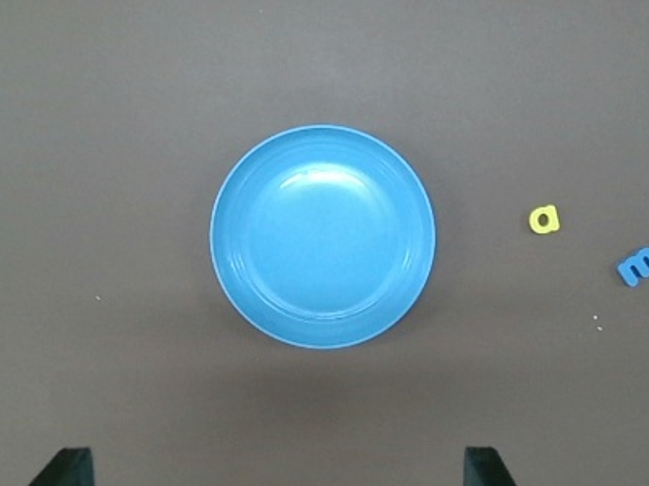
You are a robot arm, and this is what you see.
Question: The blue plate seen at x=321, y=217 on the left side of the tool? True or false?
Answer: false

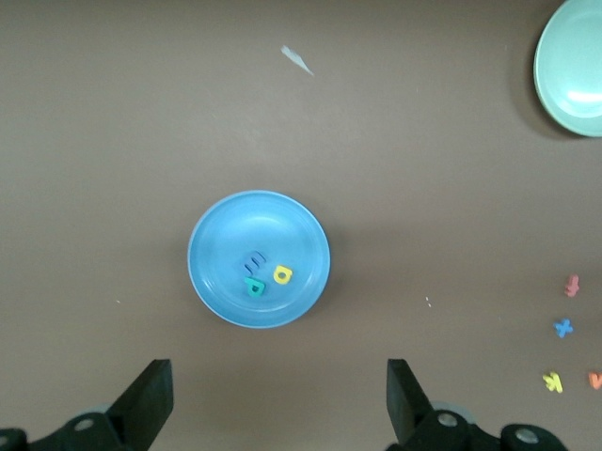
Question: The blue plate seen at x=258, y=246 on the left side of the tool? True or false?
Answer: true

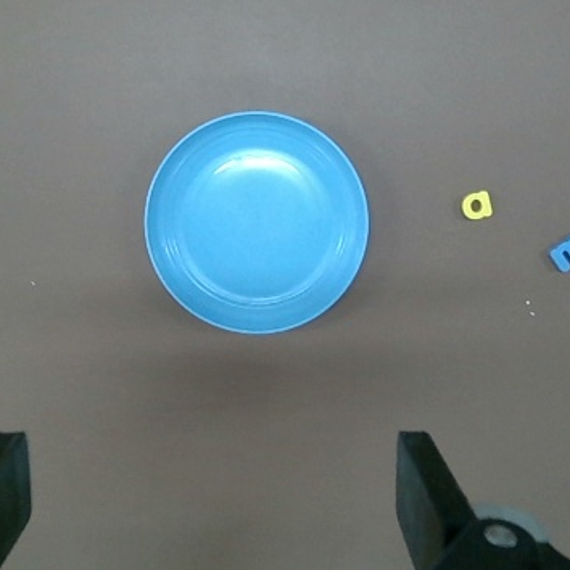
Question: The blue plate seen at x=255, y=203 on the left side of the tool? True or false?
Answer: false

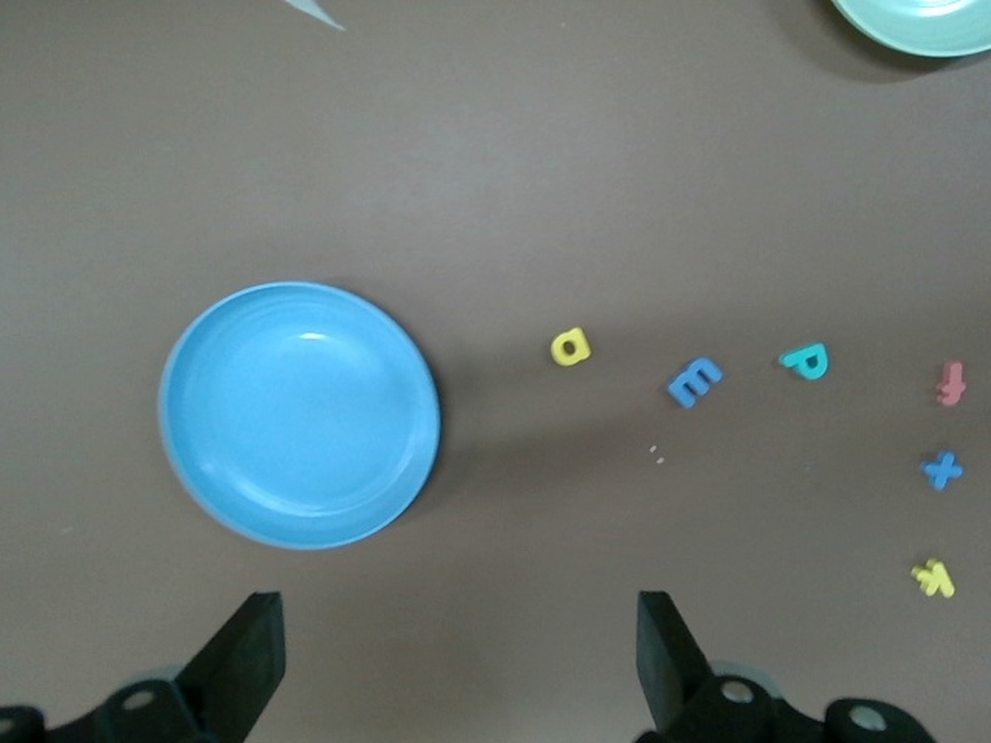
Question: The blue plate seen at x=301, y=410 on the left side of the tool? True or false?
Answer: true

